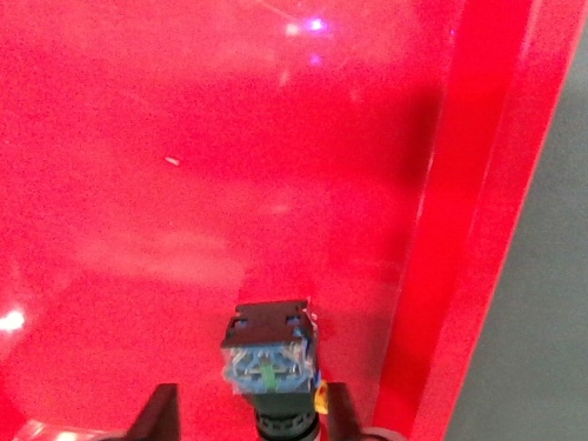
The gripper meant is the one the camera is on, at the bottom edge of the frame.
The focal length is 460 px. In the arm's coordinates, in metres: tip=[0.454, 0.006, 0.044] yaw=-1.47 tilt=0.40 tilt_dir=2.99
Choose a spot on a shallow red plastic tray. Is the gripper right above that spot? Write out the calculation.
Shallow red plastic tray: pixel (151, 148)
Spot straight below the gripper: (258, 396)
Offset right in the picture ≈ -0.041 m
Offset up in the picture ≈ 0.089 m
Picture right, in the arm's axes = (cos(yaw), sin(yaw)) = (cos(-1.47), sin(-1.47)) = (0.101, -0.995)
Picture up, in the arm's axes = (-sin(yaw), cos(yaw)) = (0.995, 0.101)
Move = offset right × picture right + offset up × picture up = -0.041 × (0.101, -0.995) + 0.089 × (0.995, 0.101) = (0.084, 0.050) m
New position = tip + move = (0.454, 0.006) + (0.084, 0.050) = (0.538, 0.056) m
Distance to move = √(0.084² + 0.050²) = 0.098 m
Lined up (within 0.02 m)? 0.098 ≥ 0.02, so no
